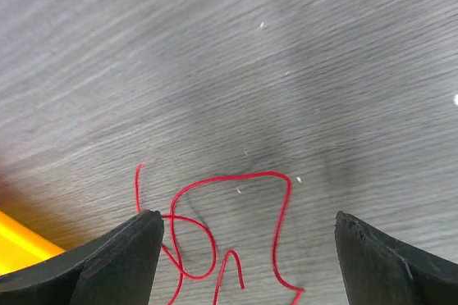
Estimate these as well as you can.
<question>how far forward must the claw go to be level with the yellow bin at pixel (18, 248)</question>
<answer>1.2 centimeters</answer>
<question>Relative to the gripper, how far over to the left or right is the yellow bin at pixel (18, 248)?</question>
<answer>14.0 centimeters to the left</answer>
